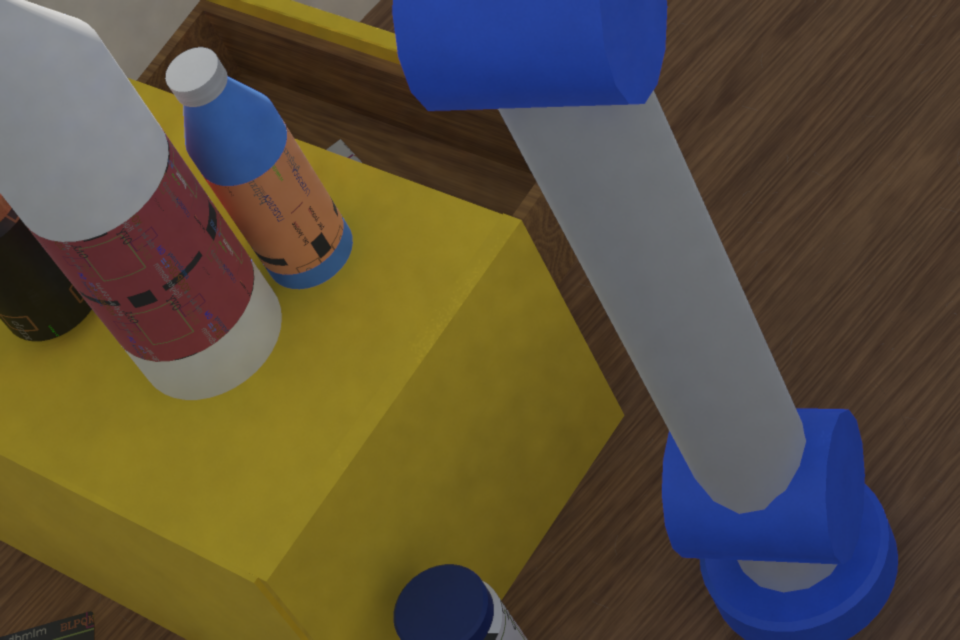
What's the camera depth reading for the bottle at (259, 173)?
About 4.4 feet.
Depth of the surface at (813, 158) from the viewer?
Around 5.3 feet.
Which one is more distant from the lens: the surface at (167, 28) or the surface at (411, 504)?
Looks like the surface at (167, 28).
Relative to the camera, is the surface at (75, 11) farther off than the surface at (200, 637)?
yes
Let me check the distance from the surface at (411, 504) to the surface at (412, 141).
Best guess: 1.0 feet.
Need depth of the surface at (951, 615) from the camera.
Estimated at 4.6 feet.
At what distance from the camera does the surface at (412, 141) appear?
Estimated at 5.2 feet.
